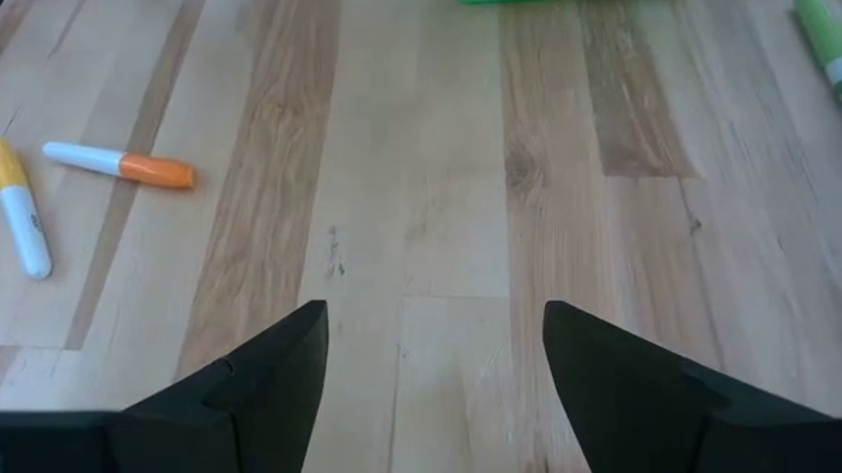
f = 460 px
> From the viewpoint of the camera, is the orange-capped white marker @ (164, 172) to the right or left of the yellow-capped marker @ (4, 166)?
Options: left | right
right
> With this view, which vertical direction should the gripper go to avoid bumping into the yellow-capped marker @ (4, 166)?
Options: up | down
down
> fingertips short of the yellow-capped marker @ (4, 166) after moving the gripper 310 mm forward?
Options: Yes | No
No
